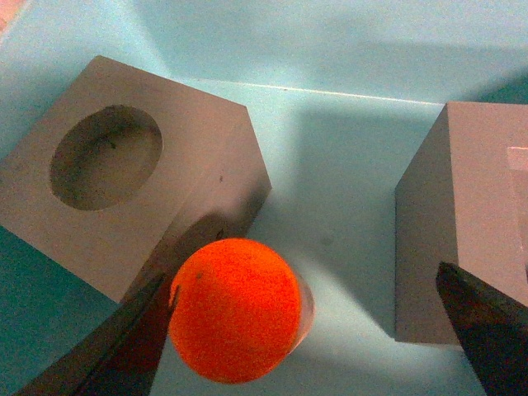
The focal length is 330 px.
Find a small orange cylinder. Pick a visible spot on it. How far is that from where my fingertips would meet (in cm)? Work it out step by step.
Where the fingertips would meet: at (290, 275), depth ~ 10.0 cm
Small orange cylinder: at (238, 307), depth ~ 11.1 cm
Forward = object depth - fingertip depth = 11.1 - 10.0 = 1.1 cm
Right of the fingertips ~ -1.7 cm
Down from the fingertips ~ 1.3 cm
Total distance = sqrt(forward**2 + right**2 + down**2) = sqrt(1.1**2 + (-1.7)**2 + 1.3**2) = 2.4 cm
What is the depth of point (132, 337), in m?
0.075
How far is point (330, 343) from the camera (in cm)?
17.8
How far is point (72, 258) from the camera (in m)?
0.124
